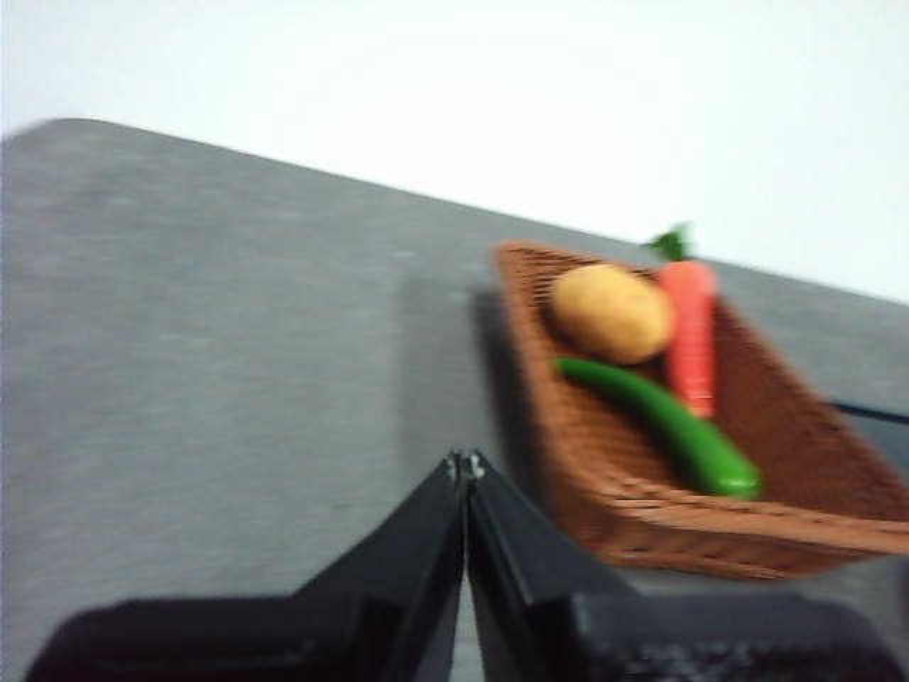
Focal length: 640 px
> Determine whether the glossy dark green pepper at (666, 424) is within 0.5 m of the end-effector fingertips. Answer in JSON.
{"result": true}
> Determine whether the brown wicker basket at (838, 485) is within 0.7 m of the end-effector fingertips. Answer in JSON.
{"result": true}
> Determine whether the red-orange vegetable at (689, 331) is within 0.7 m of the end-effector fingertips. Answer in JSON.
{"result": true}
